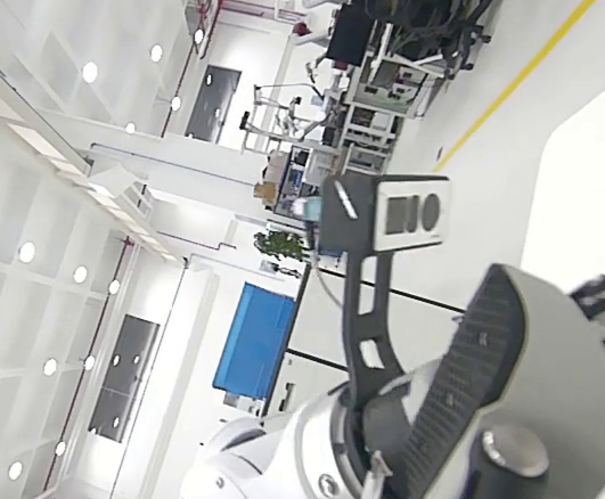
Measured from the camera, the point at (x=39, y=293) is 6.14 m away.
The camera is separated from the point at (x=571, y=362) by 0.11 m.
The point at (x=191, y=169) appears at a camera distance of 6.03 m.
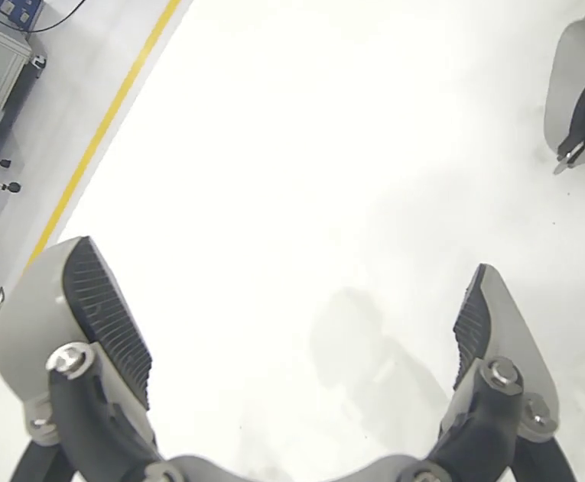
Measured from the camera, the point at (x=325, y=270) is 0.22 m away.
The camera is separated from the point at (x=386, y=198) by 0.20 m.
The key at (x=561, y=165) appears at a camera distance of 0.16 m.
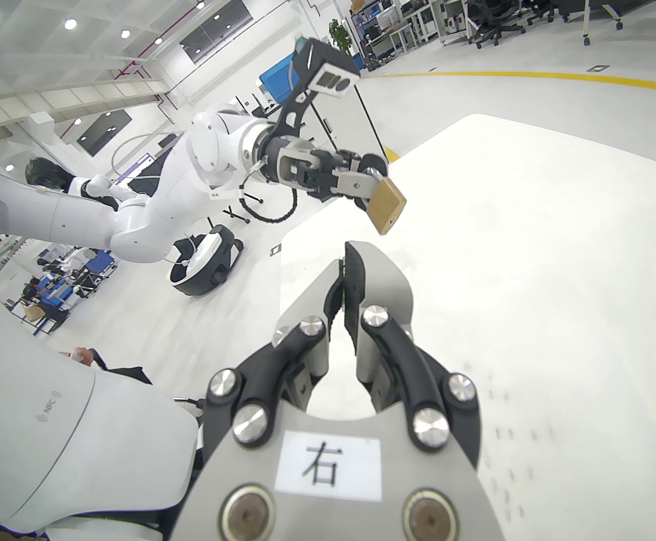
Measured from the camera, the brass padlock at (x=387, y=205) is 0.22 m away.
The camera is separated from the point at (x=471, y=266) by 0.32 m.
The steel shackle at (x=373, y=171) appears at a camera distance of 0.24 m.
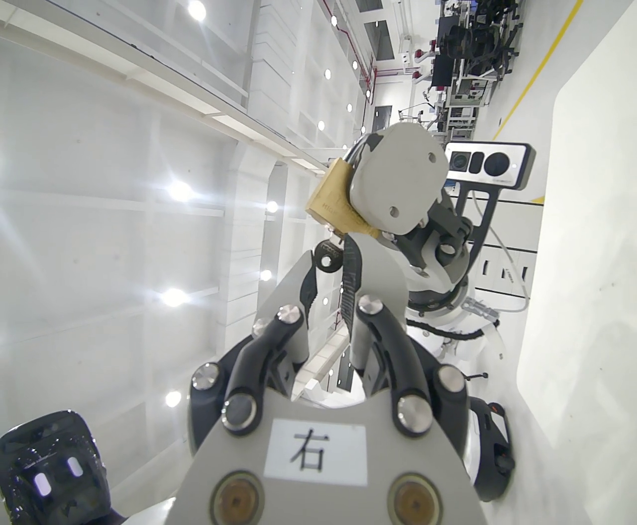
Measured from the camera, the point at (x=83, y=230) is 2.15 m away.
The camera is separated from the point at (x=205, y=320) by 3.77 m.
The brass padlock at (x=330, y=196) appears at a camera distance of 0.14 m.
